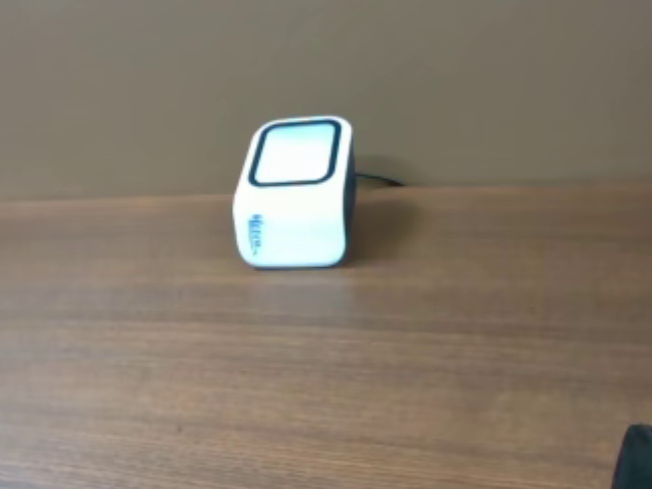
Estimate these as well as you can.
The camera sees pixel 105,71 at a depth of 64.5 cm.
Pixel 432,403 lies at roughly 36.8 cm from the camera.
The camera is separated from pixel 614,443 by 32.6 cm.
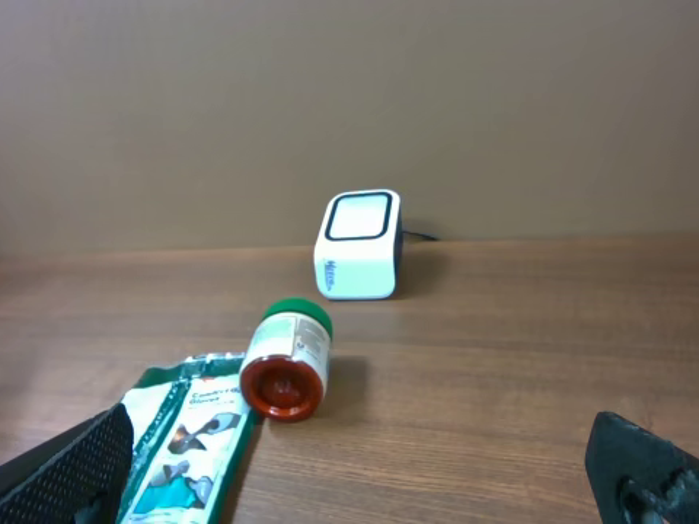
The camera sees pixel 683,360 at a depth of 35.4 cm.
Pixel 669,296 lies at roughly 43.1 cm from the camera.
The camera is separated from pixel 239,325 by 51.4 cm.
